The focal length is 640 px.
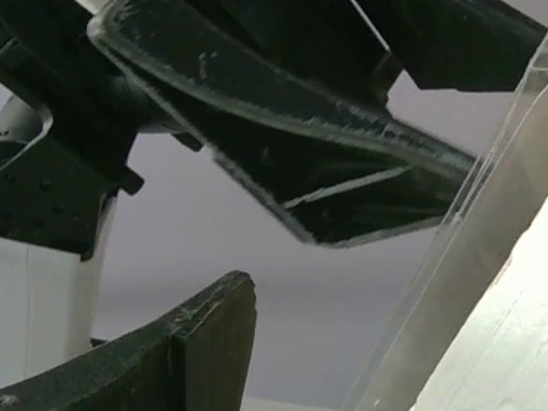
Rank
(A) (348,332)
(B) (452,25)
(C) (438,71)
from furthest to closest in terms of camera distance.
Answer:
(A) (348,332), (C) (438,71), (B) (452,25)

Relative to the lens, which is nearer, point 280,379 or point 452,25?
point 452,25

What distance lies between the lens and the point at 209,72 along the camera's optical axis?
0.573ft

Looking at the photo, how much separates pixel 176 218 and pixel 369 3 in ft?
1.894

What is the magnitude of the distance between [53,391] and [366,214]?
130mm

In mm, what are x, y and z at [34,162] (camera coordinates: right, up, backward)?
(-98, 18, -295)

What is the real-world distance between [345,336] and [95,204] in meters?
0.582

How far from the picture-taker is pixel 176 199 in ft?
2.481

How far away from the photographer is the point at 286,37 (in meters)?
0.207

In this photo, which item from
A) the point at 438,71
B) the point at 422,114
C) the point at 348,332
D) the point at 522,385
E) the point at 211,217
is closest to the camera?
the point at 522,385

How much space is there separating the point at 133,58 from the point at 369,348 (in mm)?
729

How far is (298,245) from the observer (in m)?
0.779

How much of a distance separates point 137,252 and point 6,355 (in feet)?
1.247

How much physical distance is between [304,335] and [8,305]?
19.93 inches

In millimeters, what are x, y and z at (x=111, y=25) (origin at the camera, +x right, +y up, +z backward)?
(-40, 46, -174)

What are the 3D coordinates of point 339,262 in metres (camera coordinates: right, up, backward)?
(0.083, -0.071, -0.787)

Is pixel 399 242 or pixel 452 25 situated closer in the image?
pixel 452 25

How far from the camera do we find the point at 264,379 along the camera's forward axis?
87.5 cm

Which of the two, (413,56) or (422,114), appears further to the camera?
(422,114)

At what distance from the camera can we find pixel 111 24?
17.5 centimetres

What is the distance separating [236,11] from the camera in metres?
0.198

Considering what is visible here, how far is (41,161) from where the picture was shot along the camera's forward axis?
0.964ft

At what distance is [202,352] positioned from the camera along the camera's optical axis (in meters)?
0.114
